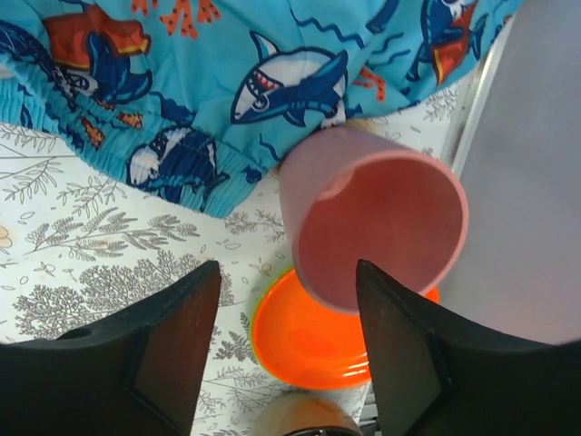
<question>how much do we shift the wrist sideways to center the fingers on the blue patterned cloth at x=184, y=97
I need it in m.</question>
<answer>Left by 0.055 m</answer>
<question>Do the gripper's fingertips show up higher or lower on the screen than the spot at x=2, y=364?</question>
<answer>Higher</answer>
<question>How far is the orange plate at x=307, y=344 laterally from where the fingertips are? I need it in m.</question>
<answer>Right by 0.015 m</answer>
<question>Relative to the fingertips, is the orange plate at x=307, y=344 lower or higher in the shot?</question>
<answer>Lower</answer>
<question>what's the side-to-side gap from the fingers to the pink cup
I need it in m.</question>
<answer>Right by 0.048 m</answer>
